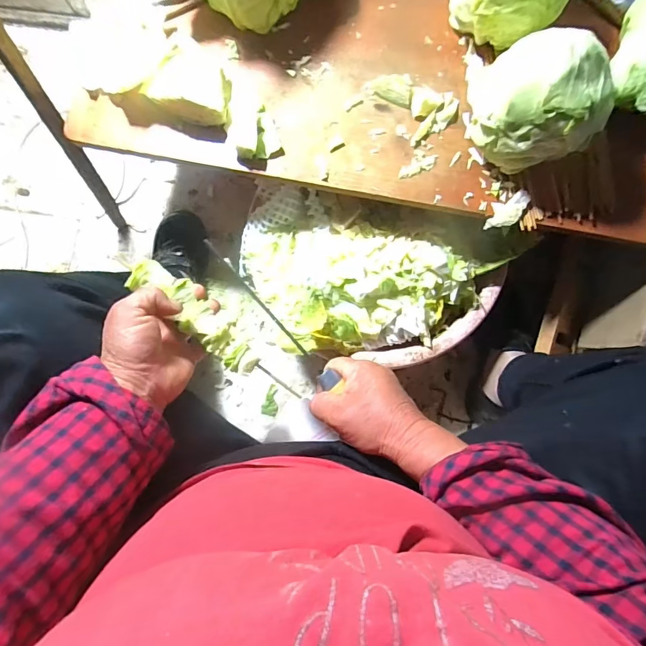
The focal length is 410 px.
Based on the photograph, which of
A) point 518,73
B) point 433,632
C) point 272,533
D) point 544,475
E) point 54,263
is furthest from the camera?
point 54,263

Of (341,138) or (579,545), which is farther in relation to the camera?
(341,138)

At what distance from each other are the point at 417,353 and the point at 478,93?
1.080 feet

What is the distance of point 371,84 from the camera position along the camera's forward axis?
0.509 metres

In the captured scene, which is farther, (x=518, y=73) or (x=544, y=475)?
(x=518, y=73)

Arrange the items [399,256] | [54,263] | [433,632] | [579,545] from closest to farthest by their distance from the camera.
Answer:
1. [433,632]
2. [579,545]
3. [399,256]
4. [54,263]

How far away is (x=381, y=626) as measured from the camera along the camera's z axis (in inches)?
5.57

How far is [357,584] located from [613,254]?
0.635 metres

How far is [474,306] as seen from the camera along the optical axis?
0.595 m

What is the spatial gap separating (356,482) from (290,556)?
113 mm

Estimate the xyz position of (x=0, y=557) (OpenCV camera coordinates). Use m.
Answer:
(-0.180, 0.131, 0.229)

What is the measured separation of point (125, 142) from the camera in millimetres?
527

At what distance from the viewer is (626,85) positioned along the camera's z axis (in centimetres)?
43.0

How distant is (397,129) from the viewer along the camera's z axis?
51.0 cm

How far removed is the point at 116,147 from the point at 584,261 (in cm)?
69.7

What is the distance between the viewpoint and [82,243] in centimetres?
78.1

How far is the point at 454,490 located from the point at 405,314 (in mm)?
306

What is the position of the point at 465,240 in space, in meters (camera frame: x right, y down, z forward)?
(0.198, -0.114, 0.572)

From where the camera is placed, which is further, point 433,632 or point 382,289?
point 382,289

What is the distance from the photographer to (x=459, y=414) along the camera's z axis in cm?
73.2

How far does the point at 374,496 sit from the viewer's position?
0.267 metres

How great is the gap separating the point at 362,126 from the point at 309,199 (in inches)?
4.72

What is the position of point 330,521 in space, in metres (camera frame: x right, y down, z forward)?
(0.004, 0.115, 0.237)
